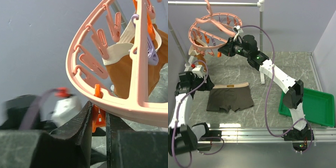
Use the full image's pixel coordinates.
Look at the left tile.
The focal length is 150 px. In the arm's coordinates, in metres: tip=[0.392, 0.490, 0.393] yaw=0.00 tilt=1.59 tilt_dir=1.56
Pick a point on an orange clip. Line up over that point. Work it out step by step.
Orange clip: at (99, 119)
Going straight down, the gripper lands at: (99, 105)
Gap right in the image ≈ -0.001 m
Gap up in the image ≈ -0.015 m
Image right, in the arm's axes = (cos(yaw), sin(yaw)) = (cos(0.00), sin(0.00)) = (1.000, 0.000)
Image up, in the arm's axes = (-sin(yaw), cos(yaw)) = (0.000, 1.000)
Move = gap right × image right + gap up × image up = -0.001 × (1.000, 0.000) + (-0.015) × (0.000, 1.000) = (-0.001, -0.015) m
Goal = tip + move = (0.392, 0.490) + (-0.001, -0.015) = (0.391, 0.475) m
Distance to move = √((-0.001)² + (-0.015)²) = 0.015 m
Lined up already (within 0.02 m)? 0.015 < 0.02, so yes
